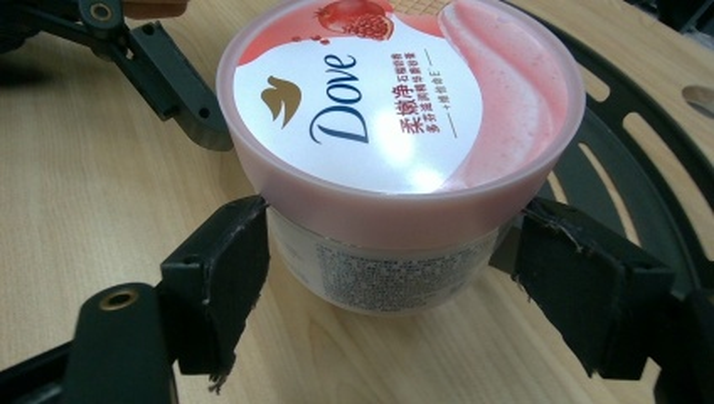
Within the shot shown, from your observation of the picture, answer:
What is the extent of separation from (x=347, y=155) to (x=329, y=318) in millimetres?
129

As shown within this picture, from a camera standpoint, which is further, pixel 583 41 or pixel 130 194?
pixel 583 41

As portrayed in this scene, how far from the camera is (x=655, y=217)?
234 mm

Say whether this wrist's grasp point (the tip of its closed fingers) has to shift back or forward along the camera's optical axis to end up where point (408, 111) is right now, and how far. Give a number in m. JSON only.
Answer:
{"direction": "back", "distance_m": 0.036}

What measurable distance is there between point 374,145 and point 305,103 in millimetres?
19

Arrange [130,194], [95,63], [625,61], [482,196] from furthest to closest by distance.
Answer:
[625,61], [95,63], [130,194], [482,196]

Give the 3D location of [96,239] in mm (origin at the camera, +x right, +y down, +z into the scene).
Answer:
(-137, 20, 191)

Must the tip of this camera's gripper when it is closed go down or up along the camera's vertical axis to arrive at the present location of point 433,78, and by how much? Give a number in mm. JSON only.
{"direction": "up", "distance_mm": 34}

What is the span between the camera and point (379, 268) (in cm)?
8.3

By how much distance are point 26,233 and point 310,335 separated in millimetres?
159

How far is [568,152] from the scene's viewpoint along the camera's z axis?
26.3 cm

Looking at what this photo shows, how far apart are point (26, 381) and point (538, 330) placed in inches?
7.83

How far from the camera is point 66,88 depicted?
0.826ft

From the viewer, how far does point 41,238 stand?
0.621 ft

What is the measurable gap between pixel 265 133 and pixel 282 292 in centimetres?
12.9

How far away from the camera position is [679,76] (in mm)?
339

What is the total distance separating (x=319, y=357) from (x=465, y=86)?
139 millimetres

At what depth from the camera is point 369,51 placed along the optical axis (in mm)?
87

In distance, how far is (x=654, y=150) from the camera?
0.873 feet

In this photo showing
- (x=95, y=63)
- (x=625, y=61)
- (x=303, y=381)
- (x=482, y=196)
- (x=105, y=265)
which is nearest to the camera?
(x=482, y=196)

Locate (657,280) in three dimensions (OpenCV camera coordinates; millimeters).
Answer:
(52, 14, 63)

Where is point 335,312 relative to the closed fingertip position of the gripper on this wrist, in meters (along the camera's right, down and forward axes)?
(-0.019, 0.049, 0.070)

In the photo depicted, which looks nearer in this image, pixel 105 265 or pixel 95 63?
pixel 105 265

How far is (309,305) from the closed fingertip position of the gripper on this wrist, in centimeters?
9.0

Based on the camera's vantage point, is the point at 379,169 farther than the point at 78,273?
No

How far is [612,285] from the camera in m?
0.066

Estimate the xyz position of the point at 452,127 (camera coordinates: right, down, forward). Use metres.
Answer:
(0.019, -0.015, 0.074)
